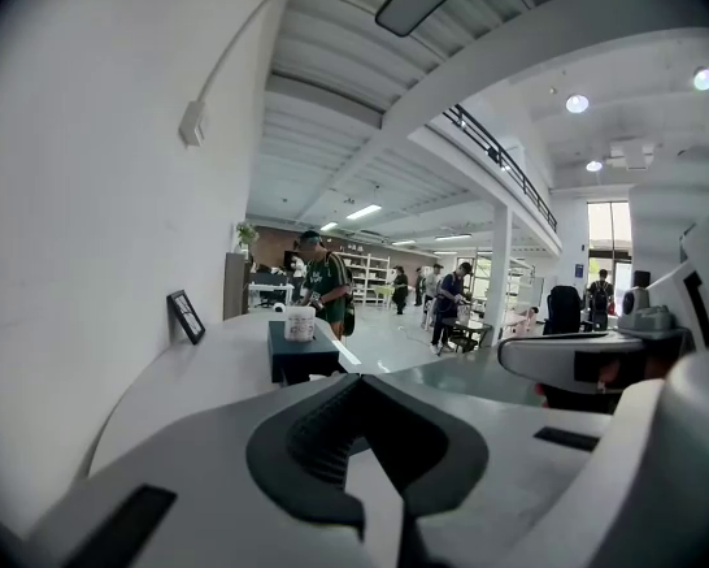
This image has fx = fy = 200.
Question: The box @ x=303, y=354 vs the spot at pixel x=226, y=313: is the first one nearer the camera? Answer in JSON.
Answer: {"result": true}

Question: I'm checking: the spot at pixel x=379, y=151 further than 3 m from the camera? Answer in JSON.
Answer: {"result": false}

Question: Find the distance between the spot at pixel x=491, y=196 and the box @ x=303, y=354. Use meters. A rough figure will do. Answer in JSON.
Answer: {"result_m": 3.3}

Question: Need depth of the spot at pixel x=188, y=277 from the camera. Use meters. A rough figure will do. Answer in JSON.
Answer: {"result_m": 0.6}

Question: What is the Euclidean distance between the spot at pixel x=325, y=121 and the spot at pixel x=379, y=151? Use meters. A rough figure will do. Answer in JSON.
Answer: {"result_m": 0.7}

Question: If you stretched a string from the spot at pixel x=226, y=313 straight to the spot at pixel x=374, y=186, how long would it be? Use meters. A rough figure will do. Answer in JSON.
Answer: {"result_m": 3.2}

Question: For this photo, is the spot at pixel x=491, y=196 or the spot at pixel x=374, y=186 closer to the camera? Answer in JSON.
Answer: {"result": "spot at pixel x=491, y=196"}

